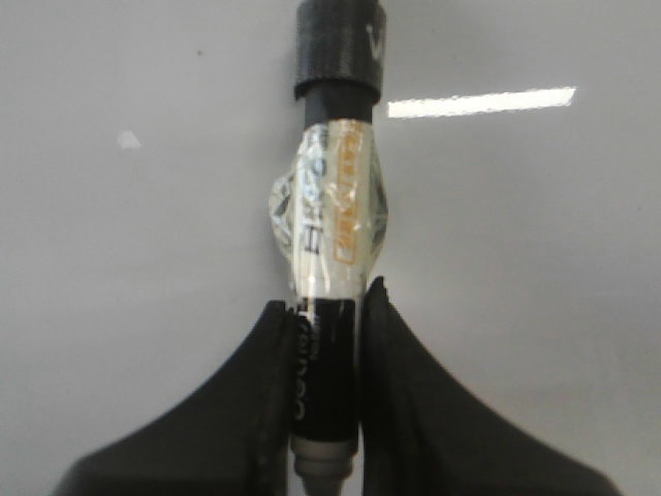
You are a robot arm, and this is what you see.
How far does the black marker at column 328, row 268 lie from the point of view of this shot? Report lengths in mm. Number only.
112
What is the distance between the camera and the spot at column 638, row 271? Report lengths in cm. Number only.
13.6
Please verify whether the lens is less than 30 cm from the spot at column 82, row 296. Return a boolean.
true
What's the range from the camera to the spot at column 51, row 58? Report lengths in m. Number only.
0.137
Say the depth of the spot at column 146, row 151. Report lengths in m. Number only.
0.139
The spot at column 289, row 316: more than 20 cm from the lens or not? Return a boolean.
false
